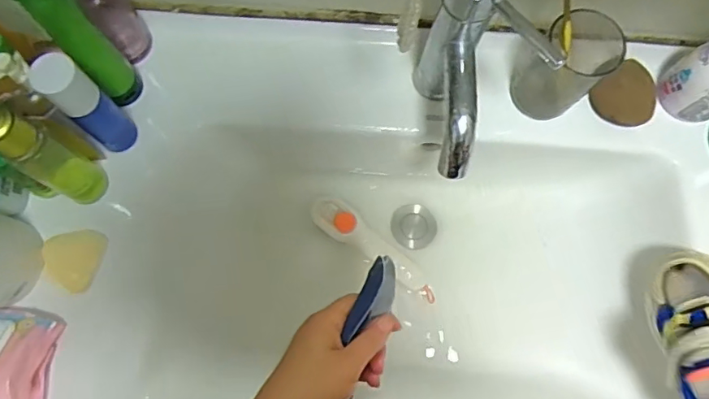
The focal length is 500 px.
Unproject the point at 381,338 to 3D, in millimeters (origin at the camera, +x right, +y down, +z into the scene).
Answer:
(21, 114, 421)

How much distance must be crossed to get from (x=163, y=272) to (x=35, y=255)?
4.86 inches

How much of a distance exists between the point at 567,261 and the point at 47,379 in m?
0.566

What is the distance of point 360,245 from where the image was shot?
61.0cm

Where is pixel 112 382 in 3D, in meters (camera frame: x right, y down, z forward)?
(-0.233, 0.175, 0.481)

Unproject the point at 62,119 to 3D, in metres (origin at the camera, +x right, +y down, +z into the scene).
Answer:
(-0.275, -0.076, 0.459)

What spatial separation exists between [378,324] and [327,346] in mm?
52

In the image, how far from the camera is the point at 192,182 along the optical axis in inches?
21.33

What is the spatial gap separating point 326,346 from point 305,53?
1.118 ft

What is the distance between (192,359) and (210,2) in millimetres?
390

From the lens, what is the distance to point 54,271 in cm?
48.5

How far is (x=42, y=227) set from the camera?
50.4cm

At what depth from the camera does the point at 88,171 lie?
0.487 metres

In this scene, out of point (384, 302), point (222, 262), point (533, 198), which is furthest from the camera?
point (533, 198)

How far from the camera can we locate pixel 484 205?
65.2 cm

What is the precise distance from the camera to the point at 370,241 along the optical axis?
61.8cm

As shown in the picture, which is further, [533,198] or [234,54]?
[533,198]

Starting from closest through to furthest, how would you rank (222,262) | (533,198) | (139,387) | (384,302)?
(384,302) < (139,387) < (222,262) < (533,198)

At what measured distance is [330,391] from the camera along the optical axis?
0.380 m

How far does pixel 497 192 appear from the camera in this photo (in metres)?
0.652

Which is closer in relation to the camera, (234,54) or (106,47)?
(106,47)

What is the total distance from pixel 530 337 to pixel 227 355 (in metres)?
0.351

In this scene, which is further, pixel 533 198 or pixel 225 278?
pixel 533 198
